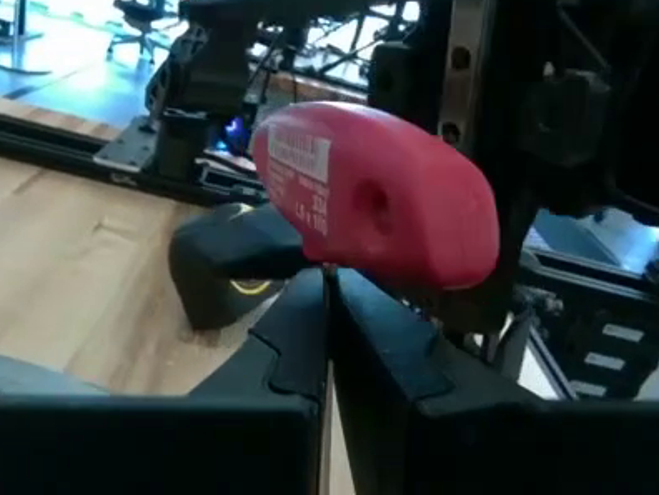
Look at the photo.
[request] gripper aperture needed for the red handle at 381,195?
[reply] 25 millimeters
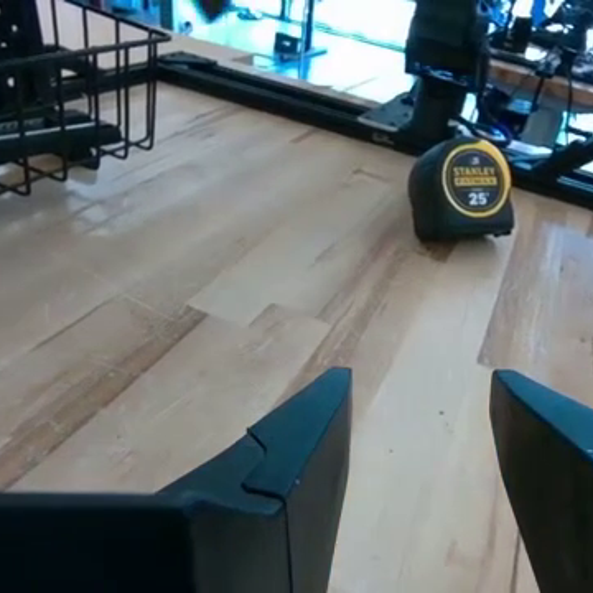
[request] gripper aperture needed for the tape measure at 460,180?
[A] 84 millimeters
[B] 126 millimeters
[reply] [A] 84 millimeters
